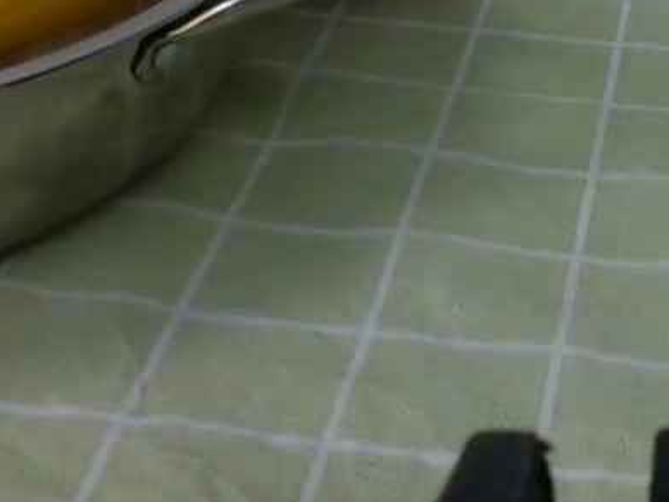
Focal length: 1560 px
Measured from the camera, the closer of the spot at pixel (461, 340) and the spot at pixel (188, 145) is the spot at pixel (461, 340).
Measured from the camera, the closer of the spot at pixel (412, 283) and the spot at pixel (638, 64) is the spot at pixel (412, 283).
Measured from the camera, the closer of the spot at pixel (252, 213) and the spot at pixel (93, 463) is the spot at pixel (93, 463).
From the viewpoint of this photo, the spot at pixel (371, 425) is 14.5 inches away.
